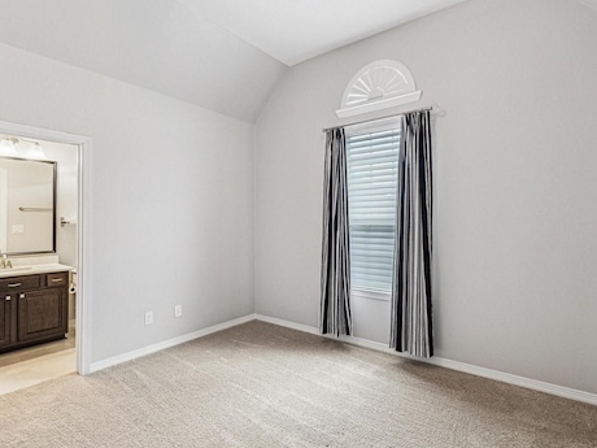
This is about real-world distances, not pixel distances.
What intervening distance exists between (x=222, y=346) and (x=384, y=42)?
11.3ft

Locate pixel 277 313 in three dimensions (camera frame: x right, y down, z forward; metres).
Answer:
(-0.24, 1.11, 4.44)

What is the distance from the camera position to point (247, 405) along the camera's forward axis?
2558 mm

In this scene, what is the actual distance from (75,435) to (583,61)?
414cm

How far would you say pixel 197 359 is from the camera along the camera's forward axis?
341 cm

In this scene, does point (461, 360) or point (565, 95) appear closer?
point (565, 95)

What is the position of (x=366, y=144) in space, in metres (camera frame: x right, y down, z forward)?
(0.72, -0.82, 3.61)

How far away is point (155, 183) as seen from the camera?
3.64 metres

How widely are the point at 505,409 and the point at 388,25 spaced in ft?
10.9

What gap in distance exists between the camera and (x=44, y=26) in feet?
8.97

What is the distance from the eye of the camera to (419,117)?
3069mm

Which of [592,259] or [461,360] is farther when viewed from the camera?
[461,360]

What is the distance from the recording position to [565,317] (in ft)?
7.99

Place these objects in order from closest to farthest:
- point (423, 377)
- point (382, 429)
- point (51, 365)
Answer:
point (382, 429) < point (423, 377) < point (51, 365)

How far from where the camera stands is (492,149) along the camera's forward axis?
2.75m

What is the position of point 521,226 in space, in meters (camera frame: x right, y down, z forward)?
(1.74, 0.02, 2.62)

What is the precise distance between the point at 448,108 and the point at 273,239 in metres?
2.48

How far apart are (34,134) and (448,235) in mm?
3427

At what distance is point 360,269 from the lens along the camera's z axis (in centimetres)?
370

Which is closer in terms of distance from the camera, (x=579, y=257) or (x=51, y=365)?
(x=579, y=257)

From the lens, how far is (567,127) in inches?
94.5

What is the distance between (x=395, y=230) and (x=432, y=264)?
18.2 inches

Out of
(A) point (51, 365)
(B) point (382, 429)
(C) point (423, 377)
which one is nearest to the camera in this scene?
(B) point (382, 429)
